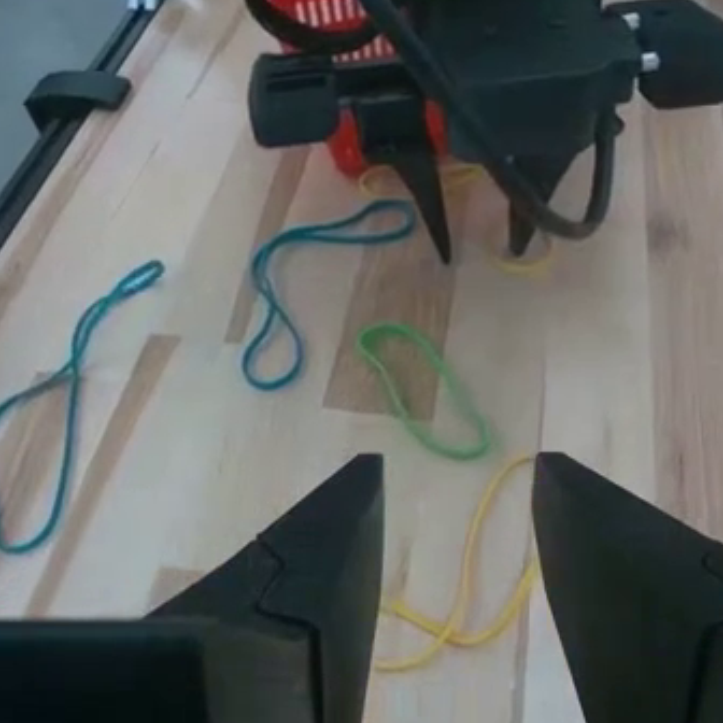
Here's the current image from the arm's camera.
Compared with the fingertips, the red basket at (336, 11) sits off to the side by 1.8 inches left.
Ignoring sideways offset, the red basket is ahead of the fingertips along the gripper's pointing direction by 13.4 inches.
